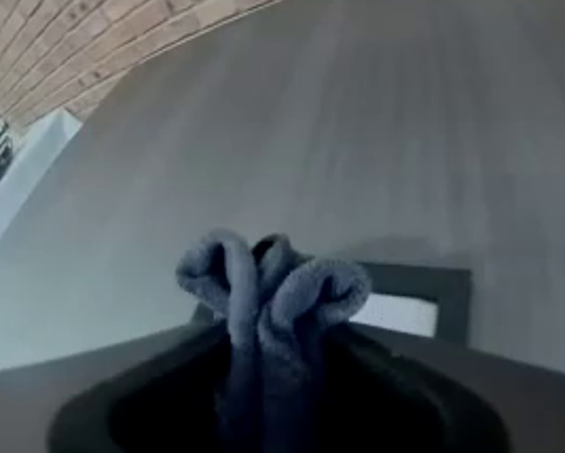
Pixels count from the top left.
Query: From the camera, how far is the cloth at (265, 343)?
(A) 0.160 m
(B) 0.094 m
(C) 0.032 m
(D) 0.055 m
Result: (B) 0.094 m
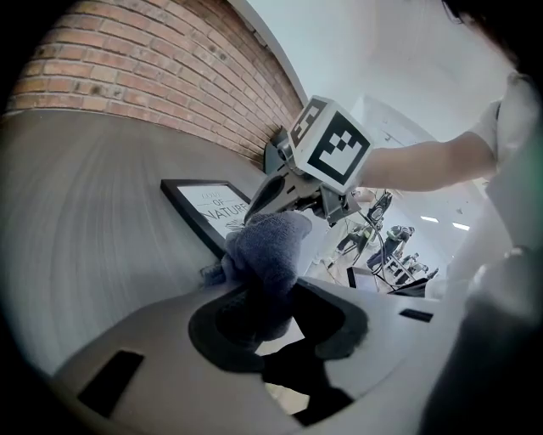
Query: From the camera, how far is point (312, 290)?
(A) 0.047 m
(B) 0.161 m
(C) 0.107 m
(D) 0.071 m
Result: (D) 0.071 m
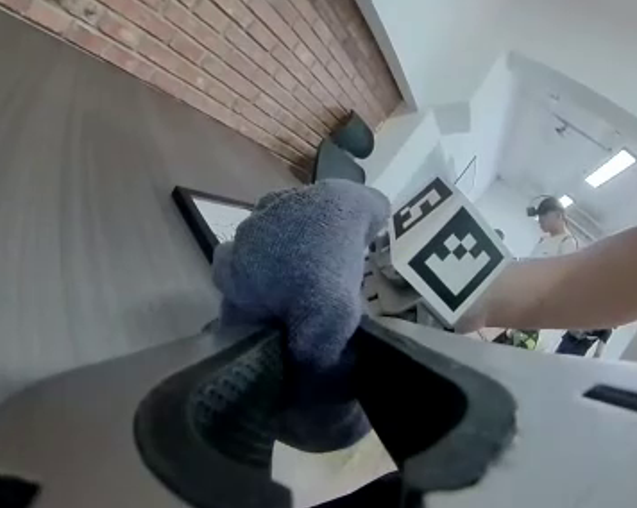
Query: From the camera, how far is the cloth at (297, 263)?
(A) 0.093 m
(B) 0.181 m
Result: (A) 0.093 m
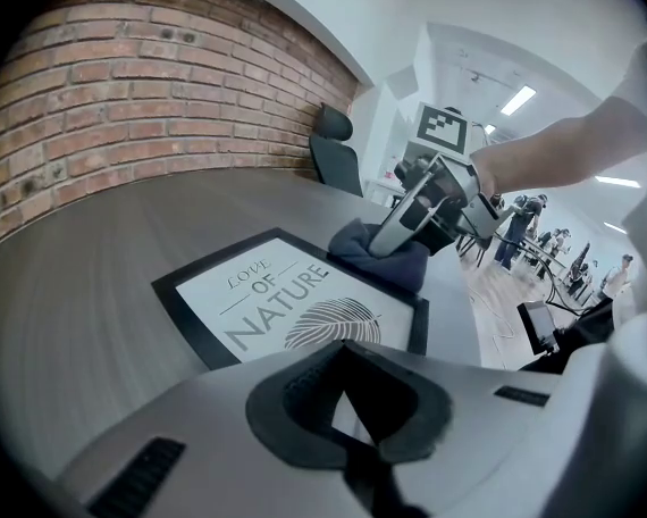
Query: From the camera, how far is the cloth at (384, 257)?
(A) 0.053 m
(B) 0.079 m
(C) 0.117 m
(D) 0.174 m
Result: (D) 0.174 m
